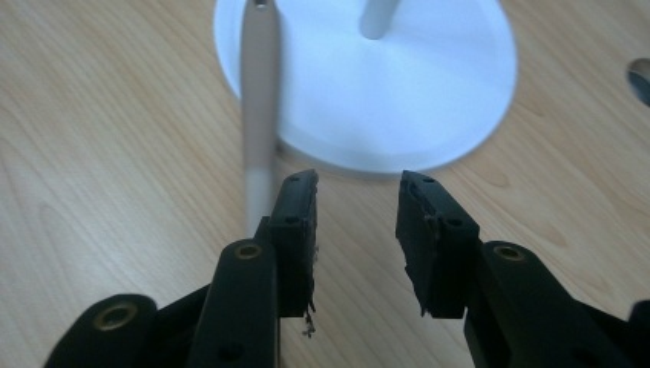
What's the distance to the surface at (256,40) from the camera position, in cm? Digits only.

20.4

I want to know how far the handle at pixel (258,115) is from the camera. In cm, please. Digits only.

18.3

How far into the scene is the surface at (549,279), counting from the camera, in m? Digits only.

0.062

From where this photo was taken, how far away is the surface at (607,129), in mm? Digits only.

244

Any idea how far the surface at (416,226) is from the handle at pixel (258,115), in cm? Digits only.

12.4

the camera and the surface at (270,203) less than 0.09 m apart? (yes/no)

No

